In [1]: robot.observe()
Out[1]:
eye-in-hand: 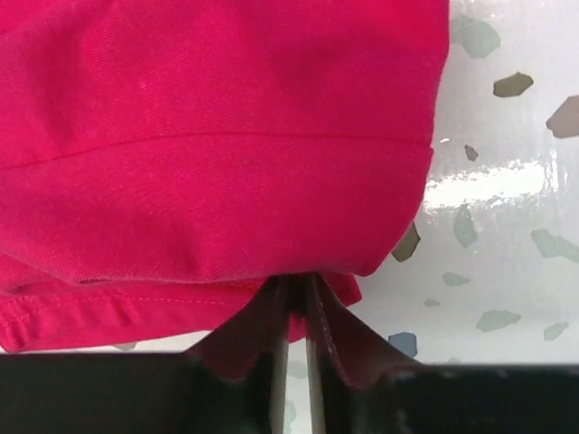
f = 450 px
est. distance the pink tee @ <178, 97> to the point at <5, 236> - 63 millimetres
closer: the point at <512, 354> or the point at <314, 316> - The point at <314, 316>
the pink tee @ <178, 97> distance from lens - 119 millimetres
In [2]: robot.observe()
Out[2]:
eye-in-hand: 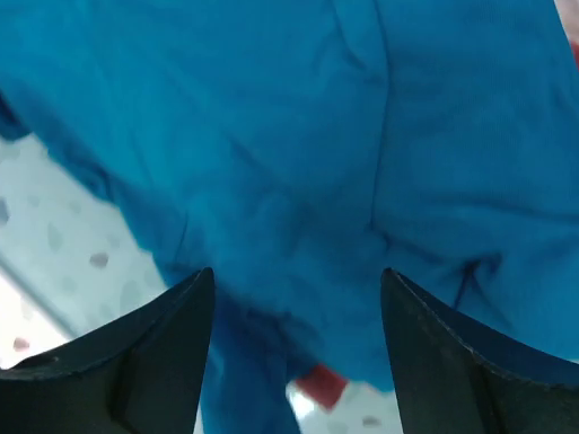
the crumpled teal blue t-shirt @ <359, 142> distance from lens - 159 millimetres
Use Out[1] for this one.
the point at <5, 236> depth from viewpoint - 125 millimetres
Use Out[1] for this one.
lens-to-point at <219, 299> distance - 156 millimetres
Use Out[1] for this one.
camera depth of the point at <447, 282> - 146 millimetres
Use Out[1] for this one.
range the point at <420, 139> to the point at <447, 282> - 55 millimetres
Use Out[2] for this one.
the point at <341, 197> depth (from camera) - 164 millimetres
